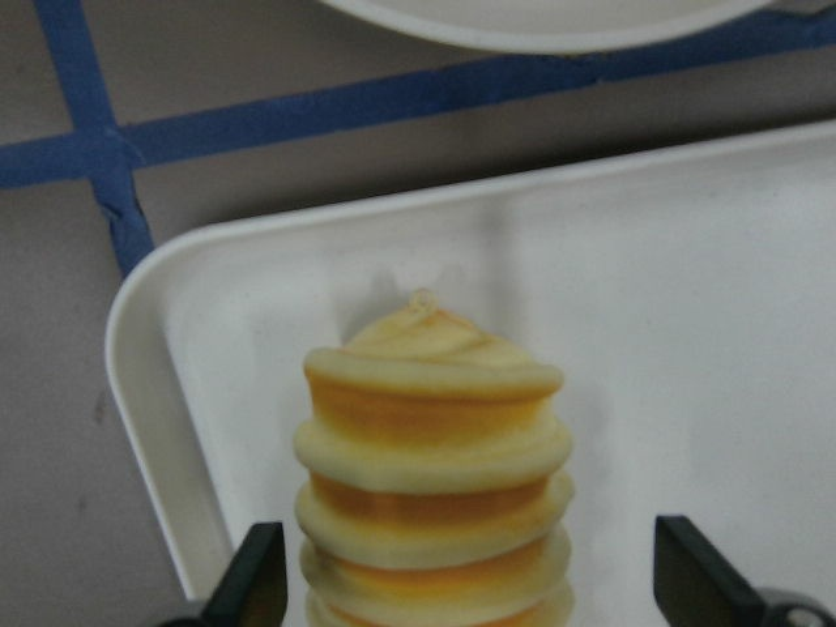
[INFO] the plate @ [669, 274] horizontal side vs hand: right
